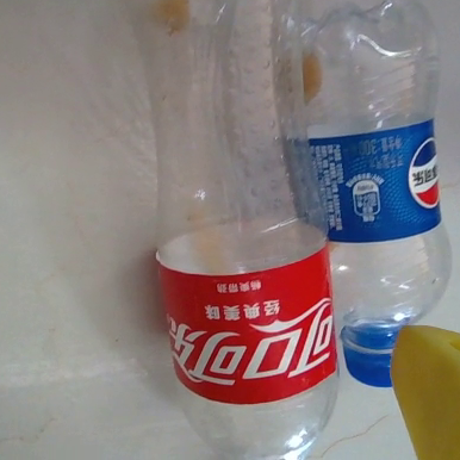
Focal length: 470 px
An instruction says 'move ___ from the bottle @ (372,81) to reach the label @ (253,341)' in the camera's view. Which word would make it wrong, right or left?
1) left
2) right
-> 2
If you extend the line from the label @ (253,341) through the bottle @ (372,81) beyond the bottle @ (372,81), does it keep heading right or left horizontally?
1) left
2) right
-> 2
